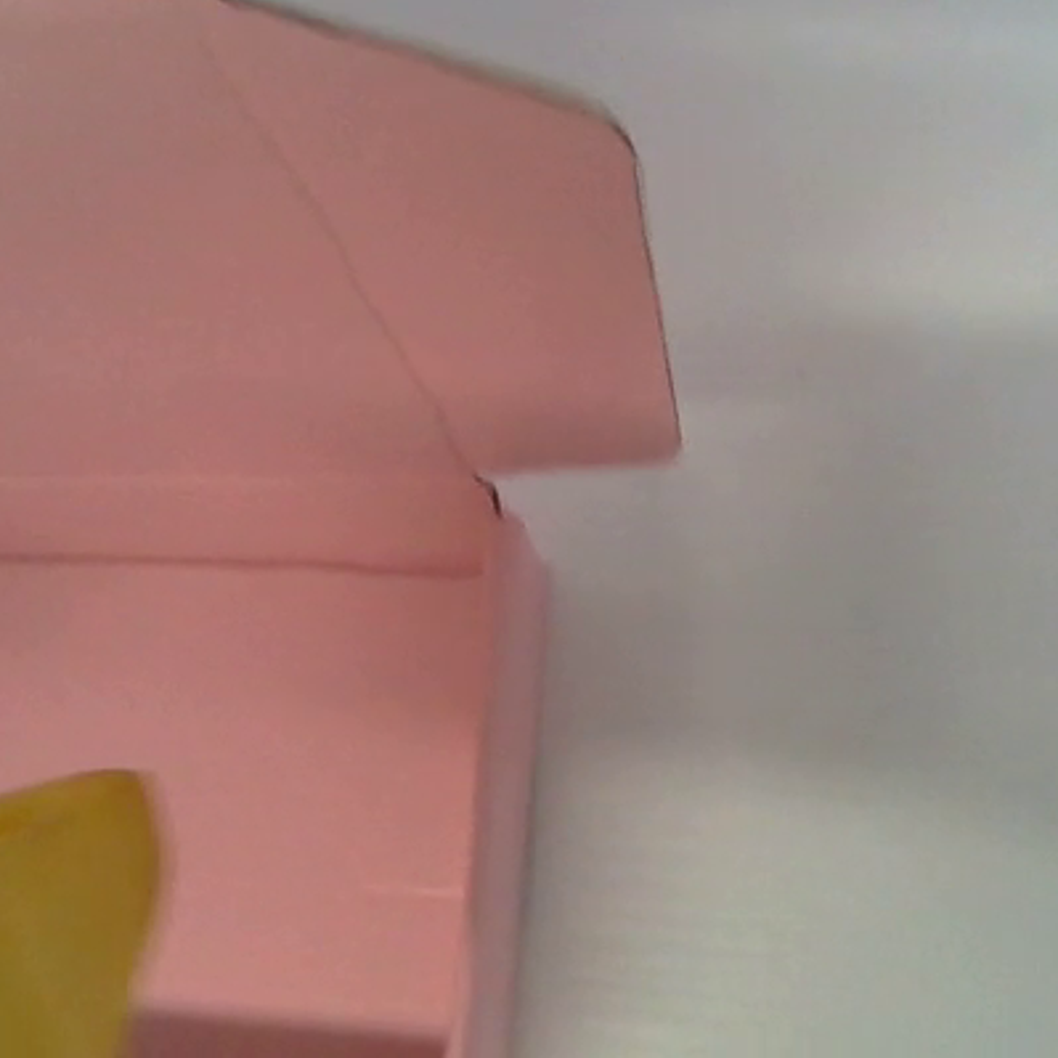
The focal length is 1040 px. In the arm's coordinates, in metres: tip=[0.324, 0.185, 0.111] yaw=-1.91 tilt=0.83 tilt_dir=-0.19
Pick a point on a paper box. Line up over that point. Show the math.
Paper box: pixel (181, 295)
Spot straight below the gripper: (724, 811)
Error right in the image ≈ -0.053 m
Error up in the image ≈ 0.057 m
Image right, in the arm's axes = (cos(yaw), sin(yaw)) = (cos(-1.91), sin(-1.91)) = (-0.333, -0.943)
Image up, in the arm's axes = (-sin(yaw), cos(yaw)) = (0.943, -0.333)
Move = error right × image right + error up × image up = -0.053 × (-0.333, -0.943) + 0.057 × (0.943, -0.333) = (0.071, 0.031) m
Goal = tip + move = (0.324, 0.185) + (0.071, 0.031) = (0.395, 0.216) m
Distance to move = √(0.071² + 0.031²) = 0.077 m
Lined up already (within 0.02 m)? 0.077 ≥ 0.02, so no
